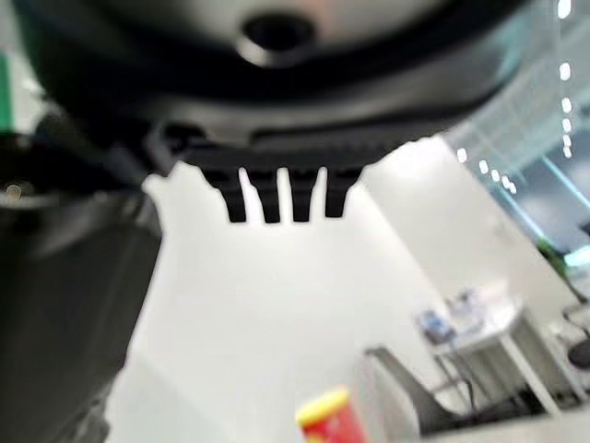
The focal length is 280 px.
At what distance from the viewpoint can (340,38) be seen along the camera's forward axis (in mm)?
45

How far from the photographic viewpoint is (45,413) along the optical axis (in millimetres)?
68

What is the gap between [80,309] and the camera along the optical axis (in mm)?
67

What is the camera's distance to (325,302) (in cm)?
116.9

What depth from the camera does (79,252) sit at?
0.062 m

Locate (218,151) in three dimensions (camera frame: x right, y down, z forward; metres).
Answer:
(-0.021, -0.022, 0.077)

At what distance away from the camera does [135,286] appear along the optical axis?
0.077 metres

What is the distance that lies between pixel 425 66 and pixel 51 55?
0.063 meters

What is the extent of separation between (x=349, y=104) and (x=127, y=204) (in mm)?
57

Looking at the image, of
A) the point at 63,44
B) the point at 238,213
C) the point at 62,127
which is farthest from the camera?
the point at 238,213

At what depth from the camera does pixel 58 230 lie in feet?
0.194

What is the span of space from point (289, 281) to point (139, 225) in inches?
41.02

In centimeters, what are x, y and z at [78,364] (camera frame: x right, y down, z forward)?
(-5.6, 3.4, 7.2)

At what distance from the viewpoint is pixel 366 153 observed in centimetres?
7.6

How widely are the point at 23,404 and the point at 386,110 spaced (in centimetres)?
10.3

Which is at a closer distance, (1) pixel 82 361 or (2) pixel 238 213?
(1) pixel 82 361

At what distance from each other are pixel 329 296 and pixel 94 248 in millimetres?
1183

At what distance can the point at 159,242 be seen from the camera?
7.8cm

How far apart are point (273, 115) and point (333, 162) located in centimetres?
3.0

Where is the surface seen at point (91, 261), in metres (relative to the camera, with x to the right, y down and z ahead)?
(-0.047, 0.007, 0.065)

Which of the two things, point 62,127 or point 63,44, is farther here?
point 62,127

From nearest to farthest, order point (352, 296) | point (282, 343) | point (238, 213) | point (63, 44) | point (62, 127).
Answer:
point (63, 44) → point (62, 127) → point (238, 213) → point (282, 343) → point (352, 296)

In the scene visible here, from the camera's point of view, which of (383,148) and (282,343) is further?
(282,343)
